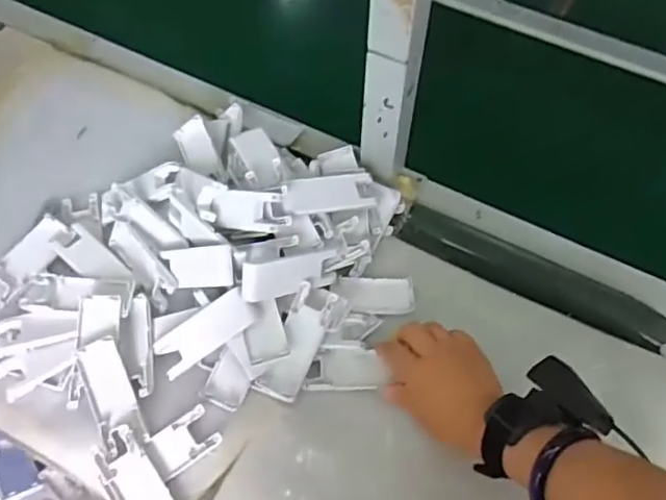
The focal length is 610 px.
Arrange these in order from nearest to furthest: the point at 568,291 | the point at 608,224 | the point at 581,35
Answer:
the point at 568,291 → the point at 581,35 → the point at 608,224

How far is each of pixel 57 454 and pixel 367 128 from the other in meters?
0.427

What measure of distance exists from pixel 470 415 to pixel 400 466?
105mm

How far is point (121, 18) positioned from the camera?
35.73 inches

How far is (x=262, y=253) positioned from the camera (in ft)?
1.981

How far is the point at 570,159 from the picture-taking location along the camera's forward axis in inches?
41.11

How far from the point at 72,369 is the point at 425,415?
0.326 metres

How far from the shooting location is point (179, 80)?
0.759 m

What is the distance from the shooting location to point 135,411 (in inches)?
21.34

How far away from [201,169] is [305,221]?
0.137m

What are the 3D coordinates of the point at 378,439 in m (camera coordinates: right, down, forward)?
(0.042, 0.174, 0.561)

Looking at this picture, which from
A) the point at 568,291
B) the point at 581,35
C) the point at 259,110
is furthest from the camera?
the point at 581,35

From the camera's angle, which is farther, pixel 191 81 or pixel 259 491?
pixel 191 81

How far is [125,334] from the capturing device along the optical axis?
583 millimetres

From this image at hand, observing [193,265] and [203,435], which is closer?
[203,435]

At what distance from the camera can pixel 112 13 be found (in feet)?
2.967

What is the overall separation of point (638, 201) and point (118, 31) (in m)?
0.855

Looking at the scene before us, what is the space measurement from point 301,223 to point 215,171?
4.56 inches

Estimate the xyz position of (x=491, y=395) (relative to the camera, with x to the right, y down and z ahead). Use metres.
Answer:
(0.130, 0.119, 0.502)

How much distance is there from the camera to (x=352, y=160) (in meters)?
0.664

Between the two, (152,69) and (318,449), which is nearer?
(318,449)

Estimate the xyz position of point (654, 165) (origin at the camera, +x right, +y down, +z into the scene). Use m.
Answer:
(0.492, -0.130, 0.940)

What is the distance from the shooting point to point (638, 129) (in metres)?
0.944
